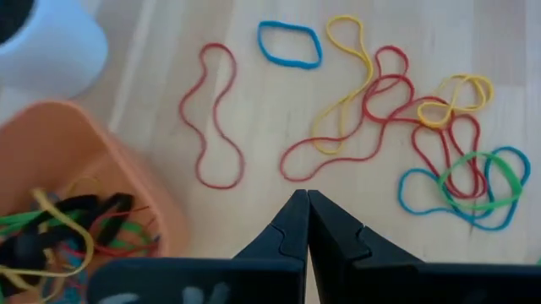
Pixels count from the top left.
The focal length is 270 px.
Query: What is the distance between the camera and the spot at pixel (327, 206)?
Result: Approx. 8.8 centimeters
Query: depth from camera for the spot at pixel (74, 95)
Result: Approx. 26.1 centimeters
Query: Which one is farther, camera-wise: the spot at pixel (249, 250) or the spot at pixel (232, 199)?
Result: The spot at pixel (232, 199)
